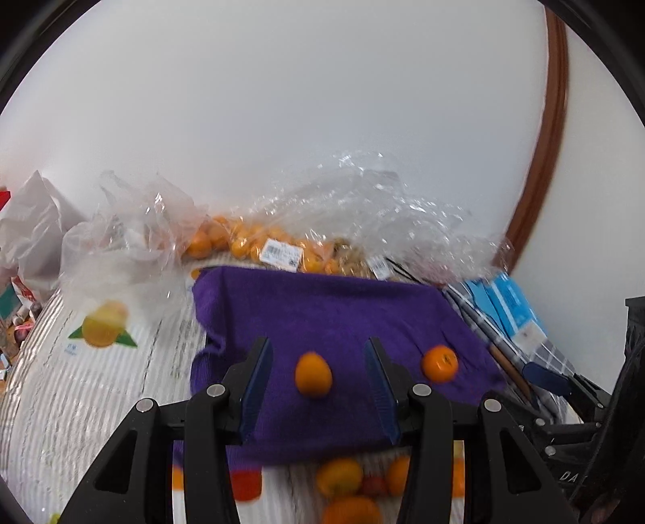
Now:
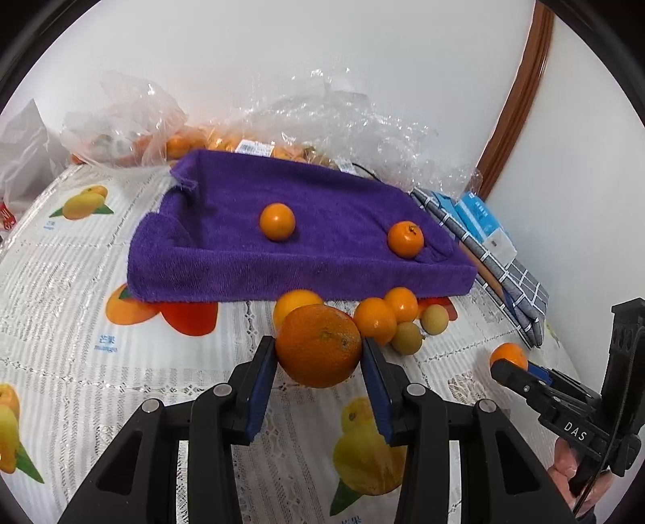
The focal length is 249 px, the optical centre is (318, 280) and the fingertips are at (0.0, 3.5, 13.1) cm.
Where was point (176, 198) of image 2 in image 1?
[205, 363]
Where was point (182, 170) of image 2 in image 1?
[207, 307]
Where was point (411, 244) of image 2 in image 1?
[445, 373]
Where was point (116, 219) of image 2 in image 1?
[141, 356]
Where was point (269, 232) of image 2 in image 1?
[305, 391]
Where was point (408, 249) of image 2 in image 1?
[442, 377]
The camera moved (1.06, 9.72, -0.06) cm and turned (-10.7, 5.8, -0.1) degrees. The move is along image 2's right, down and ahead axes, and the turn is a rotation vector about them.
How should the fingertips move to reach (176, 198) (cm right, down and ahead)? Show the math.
Same point in image 1: (205, 363)
Lens distortion: too large to triangulate
Estimated depth ≈ 16.4 cm
Right of the camera ≈ -11.1 cm
Down from the camera ≈ -6.4 cm
From the fingertips = (right, down, depth) - fingertips = (-11.1, -6.4, 16.4) - (0.0, 3.5, 13.1) = (-11.1, -9.9, 3.3) cm
Between the fingers? no
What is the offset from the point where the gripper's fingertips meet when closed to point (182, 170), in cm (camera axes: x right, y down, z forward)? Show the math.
Same point in image 1: (207, 307)
Lens distortion: too large to triangulate
Estimated depth ≈ 20.1 cm
Right of the camera ≈ -13.4 cm
Down from the camera ≈ -10.8 cm
From the fingertips = (right, down, depth) - fingertips = (-13.4, -10.8, 20.1) - (0.0, 3.5, 13.1) = (-13.4, -14.3, 7.0) cm
Between the fingers? no
